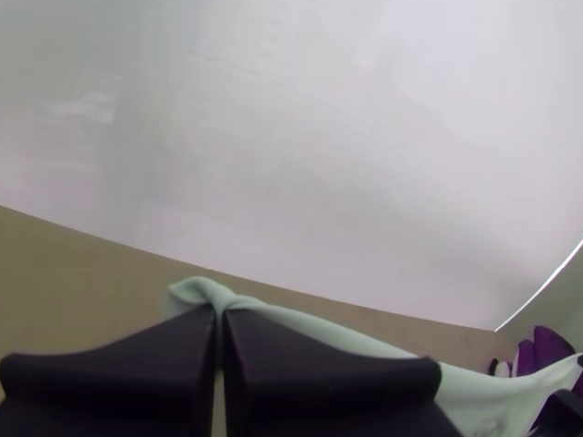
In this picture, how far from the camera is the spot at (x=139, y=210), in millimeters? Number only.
467

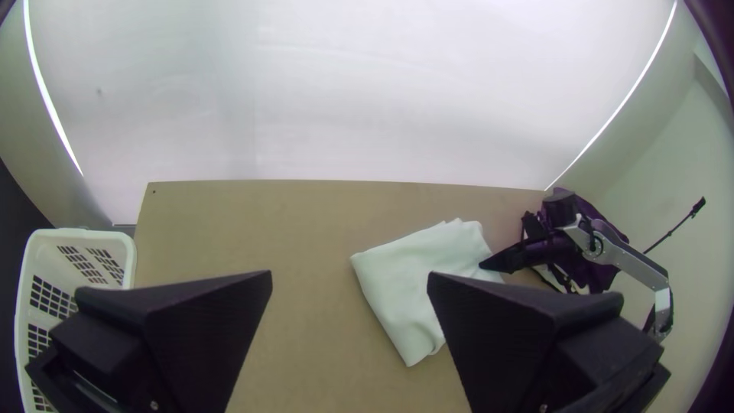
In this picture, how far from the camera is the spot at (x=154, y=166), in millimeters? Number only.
578

